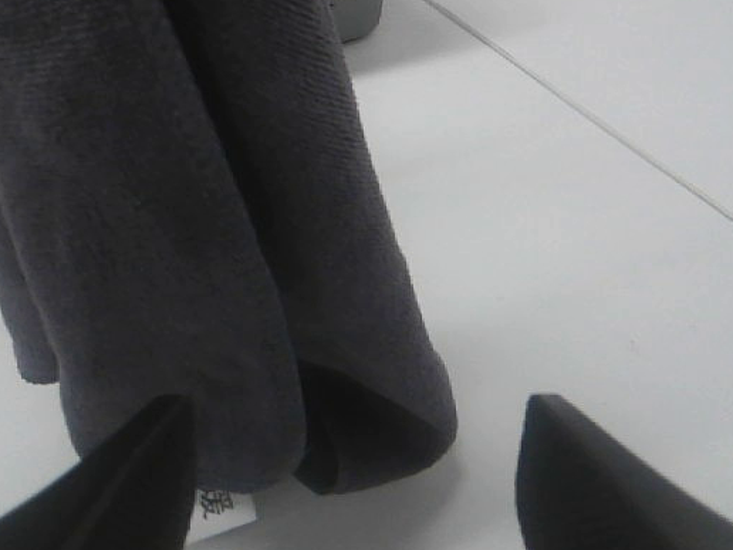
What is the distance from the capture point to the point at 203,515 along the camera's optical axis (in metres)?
0.229

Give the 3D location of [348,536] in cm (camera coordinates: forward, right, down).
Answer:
(24.0, -0.6, 8.7)

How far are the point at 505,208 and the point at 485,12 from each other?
0.205 metres

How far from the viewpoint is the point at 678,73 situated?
1.484ft

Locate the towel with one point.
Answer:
(185, 201)

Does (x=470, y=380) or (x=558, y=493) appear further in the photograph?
(x=470, y=380)

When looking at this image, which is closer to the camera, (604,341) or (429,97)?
(604,341)

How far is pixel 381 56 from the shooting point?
0.463m

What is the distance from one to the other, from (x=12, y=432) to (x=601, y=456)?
22.4cm

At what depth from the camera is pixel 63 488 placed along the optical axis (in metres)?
0.086

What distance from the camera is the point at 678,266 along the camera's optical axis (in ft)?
1.095

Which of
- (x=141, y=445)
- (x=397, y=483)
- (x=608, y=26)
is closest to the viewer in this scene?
(x=141, y=445)

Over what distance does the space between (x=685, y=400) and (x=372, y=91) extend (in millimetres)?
253

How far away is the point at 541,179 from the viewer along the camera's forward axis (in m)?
0.382

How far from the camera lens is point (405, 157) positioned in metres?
0.393

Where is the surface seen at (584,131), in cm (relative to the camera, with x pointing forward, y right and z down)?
(41.3, 12.6, -8.3)

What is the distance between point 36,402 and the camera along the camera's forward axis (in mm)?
261

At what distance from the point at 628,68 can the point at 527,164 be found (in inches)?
4.90
